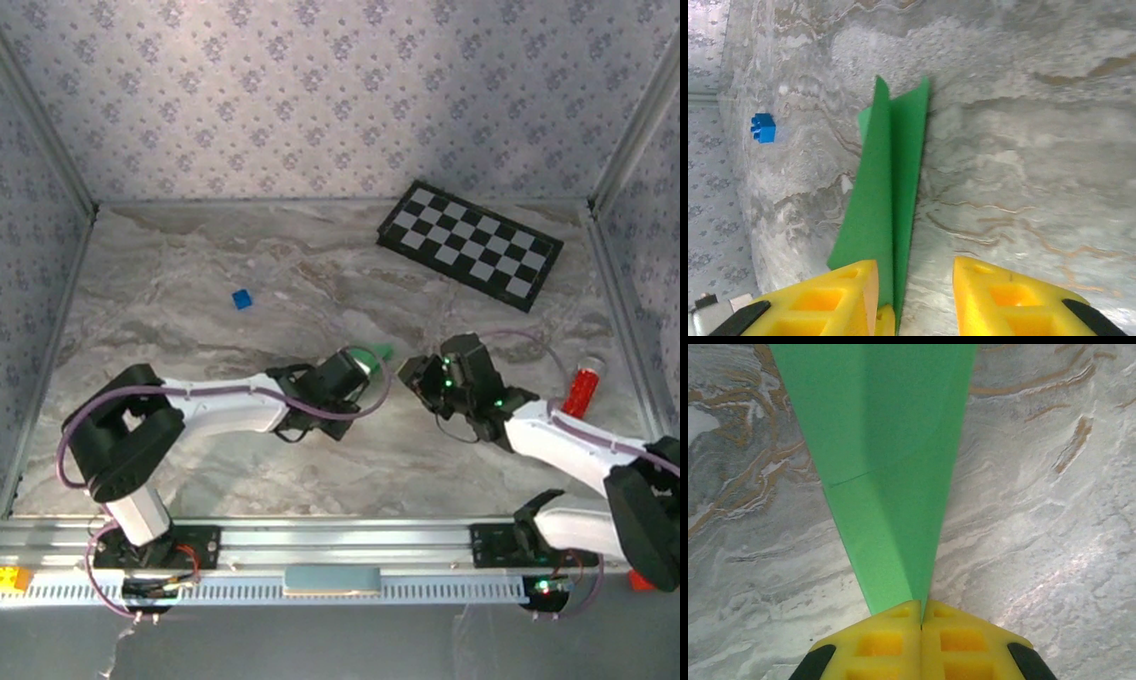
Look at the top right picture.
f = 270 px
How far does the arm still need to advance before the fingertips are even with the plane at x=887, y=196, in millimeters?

About 80mm

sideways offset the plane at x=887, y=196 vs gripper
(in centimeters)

Left by 1.7cm

